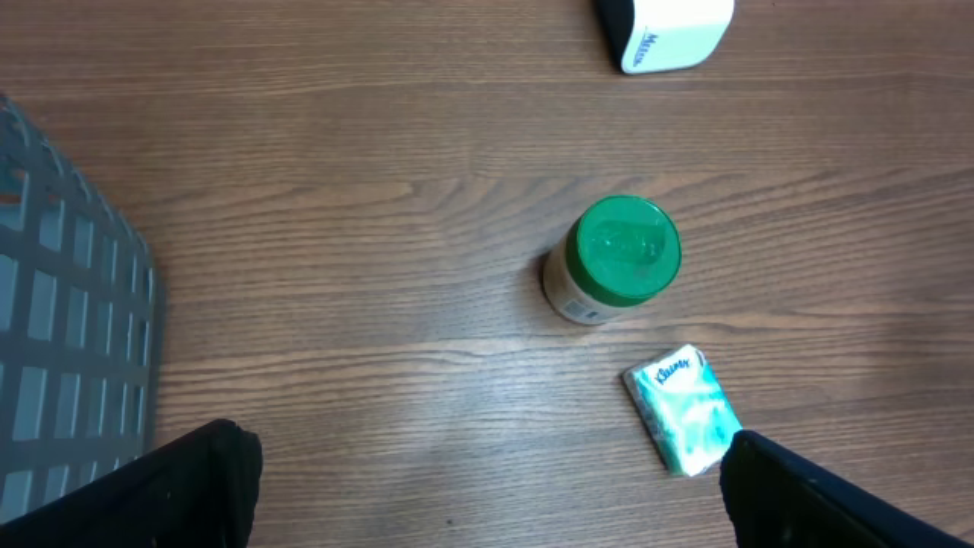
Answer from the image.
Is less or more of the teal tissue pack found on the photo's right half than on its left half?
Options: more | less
more
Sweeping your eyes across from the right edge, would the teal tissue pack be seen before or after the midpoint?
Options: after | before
before
